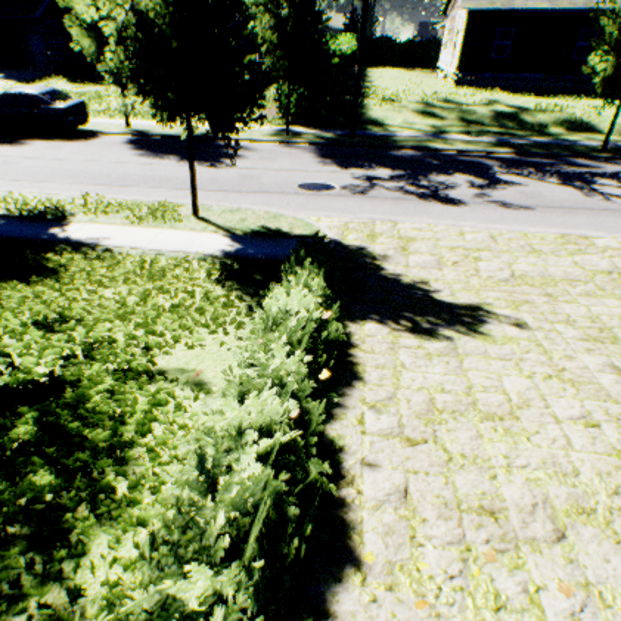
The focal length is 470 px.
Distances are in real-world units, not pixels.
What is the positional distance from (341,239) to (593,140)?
17030 mm

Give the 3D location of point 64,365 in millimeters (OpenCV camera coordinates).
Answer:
(-2627, 588, 4785)

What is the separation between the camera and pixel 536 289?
8.63m

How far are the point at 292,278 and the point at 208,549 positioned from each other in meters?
4.38

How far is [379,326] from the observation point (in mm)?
6744

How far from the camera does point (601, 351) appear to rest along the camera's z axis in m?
6.48

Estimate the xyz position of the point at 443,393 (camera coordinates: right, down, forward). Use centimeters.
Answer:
(143, 93, 522)

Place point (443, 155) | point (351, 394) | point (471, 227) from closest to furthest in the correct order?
point (351, 394) → point (471, 227) → point (443, 155)

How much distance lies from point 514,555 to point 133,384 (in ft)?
11.7

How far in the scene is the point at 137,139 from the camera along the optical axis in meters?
19.7

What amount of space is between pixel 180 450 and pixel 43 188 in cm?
1207

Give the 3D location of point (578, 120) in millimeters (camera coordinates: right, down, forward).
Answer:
(12657, -8847, 24967)

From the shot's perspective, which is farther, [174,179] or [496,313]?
[174,179]

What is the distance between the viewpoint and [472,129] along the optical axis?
78.7ft

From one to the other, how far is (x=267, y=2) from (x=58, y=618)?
1935 cm

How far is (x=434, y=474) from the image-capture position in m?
3.98

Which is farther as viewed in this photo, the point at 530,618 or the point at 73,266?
the point at 73,266

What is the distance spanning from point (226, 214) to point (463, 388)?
768 cm

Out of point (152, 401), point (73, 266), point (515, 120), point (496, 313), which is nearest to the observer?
point (152, 401)

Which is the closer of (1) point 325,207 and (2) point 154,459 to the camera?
(2) point 154,459

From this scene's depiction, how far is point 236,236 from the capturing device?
33.0 ft

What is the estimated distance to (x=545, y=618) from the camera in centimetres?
283

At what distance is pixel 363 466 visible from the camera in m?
3.98
